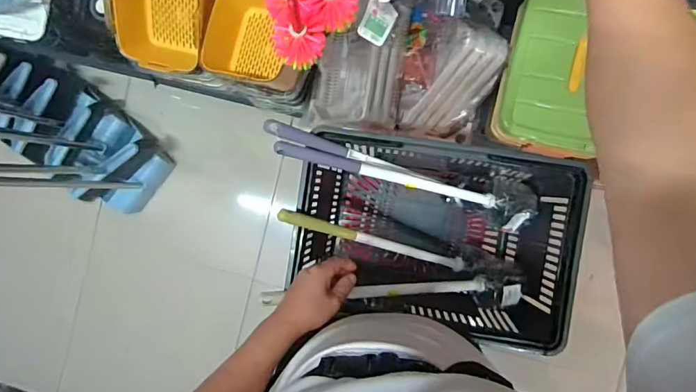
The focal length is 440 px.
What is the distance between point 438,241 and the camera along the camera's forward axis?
3.396 ft

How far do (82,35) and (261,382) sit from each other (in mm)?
1211

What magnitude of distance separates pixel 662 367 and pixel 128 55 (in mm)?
1177

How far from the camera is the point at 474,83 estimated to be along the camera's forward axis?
1078mm

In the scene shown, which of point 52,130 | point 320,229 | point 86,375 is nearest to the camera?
point 320,229

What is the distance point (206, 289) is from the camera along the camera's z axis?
2.126m

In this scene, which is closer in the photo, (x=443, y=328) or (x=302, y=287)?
(x=443, y=328)

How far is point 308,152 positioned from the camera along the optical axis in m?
0.759

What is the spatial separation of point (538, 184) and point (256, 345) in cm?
62.3

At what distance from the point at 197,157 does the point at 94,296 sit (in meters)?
0.701

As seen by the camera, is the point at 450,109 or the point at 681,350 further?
the point at 450,109

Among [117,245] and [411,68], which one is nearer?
[411,68]

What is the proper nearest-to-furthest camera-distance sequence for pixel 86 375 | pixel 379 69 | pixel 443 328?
pixel 443 328 < pixel 379 69 < pixel 86 375

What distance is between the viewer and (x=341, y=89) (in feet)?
3.772

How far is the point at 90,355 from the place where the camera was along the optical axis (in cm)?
175.9

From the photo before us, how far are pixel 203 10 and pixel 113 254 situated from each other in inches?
47.01

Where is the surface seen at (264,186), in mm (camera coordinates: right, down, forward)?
(-409, -48, 2121)

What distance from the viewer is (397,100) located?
1107 millimetres

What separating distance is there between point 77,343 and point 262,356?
1548 millimetres

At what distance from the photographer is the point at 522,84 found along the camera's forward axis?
101.5 centimetres

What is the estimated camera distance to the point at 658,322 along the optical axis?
9.80 inches

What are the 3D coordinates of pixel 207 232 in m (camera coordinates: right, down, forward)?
(-0.672, 0.176, 2.080)

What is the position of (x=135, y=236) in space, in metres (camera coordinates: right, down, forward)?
(-0.903, 0.171, 1.830)
